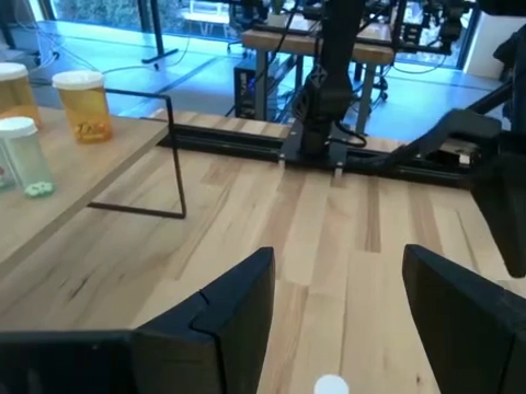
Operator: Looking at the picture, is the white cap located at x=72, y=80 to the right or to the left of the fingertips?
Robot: Left.
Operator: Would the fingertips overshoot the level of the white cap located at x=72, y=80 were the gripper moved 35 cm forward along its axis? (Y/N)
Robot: Y.
